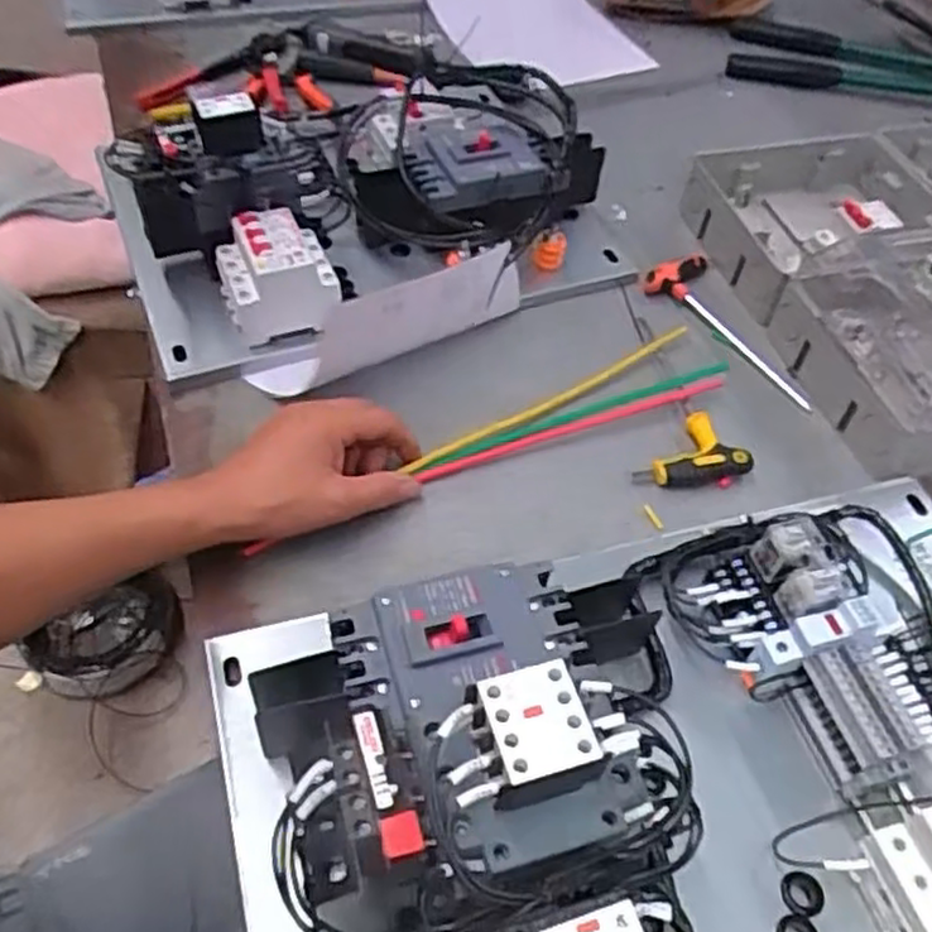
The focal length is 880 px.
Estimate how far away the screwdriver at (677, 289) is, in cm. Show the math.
Edge pixels: (642, 282), (811, 406)
True size across the view ~ 17.5 cm
Size in the image = sqrt((811 - 642)**2 + (406 - 282)**2) = 210 px
Distance from the camera = focal length * true size / size in the image = 880 * 17.5 / 210 = 73.3 cm
